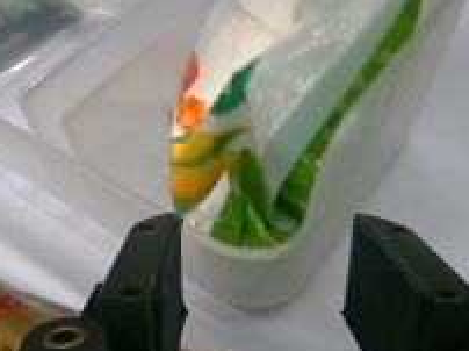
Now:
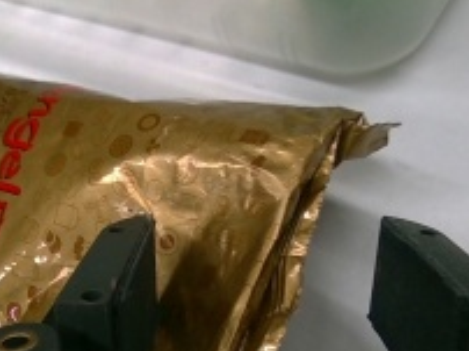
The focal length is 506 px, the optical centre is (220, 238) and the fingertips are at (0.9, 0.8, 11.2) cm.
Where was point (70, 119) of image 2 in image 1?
[5, 343]
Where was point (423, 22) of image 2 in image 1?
[306, 274]
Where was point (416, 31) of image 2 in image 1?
[300, 281]
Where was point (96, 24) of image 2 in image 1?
[44, 192]
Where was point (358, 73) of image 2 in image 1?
[255, 306]
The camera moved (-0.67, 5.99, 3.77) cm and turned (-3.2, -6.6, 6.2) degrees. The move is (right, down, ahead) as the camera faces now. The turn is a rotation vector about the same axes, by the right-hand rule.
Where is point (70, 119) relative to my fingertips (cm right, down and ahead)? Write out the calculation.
Match in image 1: (5, 343)
Lens distortion: small
Without the rotation = (5, 343) rotated by (3.2, 6.6, -6.2) degrees = (83, 329)
Shift in y = 329 - 119 = 210 px
Pixels from centre = 329 - 238 = 91 px
Depth = (focal length * move down - pixels from centre * move ahead) / shift = (506 * 5.99 - 91 * 3.77) / 210 = (3030.94 - 343.07) / 210 = 2687.87 / 210 = 12.8 cm
Right of the camera = (x - centre x) * depth / focal length = (70 - 220) * 12.8 / 506 = -3.8 cm
Down from the camera = (y - centre y) * depth / focal length = (119 - 238) * 12.8 / 506 = -3.0 cm
From the fingertips = (right, down, depth) - fingertips = (-3.8, -3.0, 12.8) - (0.9, 0.8, 11.2) = (-4.7, -3.8, 1.6) cm
If I closed now, would that point be between the fingertips? no
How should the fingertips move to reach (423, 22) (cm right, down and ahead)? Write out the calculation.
Match in image 1: (306, 274)
Lens distortion: small
Without the rotation = (306, 274) rotated by (3.2, 6.6, -6.2) degrees = (369, 233)
Shift in y = 233 - 22 = 211 px
Pixels from centre = 233 - 238 = -5 px
Depth = (focal length * move down - pixels from centre * move ahead) / shift = (506 * 5.99 - (-5) * 3.77) / 211 = (3030.94 - (-18.85)) / 211 = 3049.79 / 211 = 14.5 cm
Right of the camera = (x - centre x) * depth / focal length = (423 - 220) * 14.5 / 506 = 5.8 cm
Down from the camera = (y - centre y) * depth / focal length = (22 - 238) * 14.5 / 506 = -6.2 cm
From the fingertips = (right, down, depth) - fingertips = (5.8, -6.2, 14.5) - (0.9, 0.8, 11.2) = (4.9, -7.0, 3.3) cm
If I closed now, would that point be between the fingertips? no
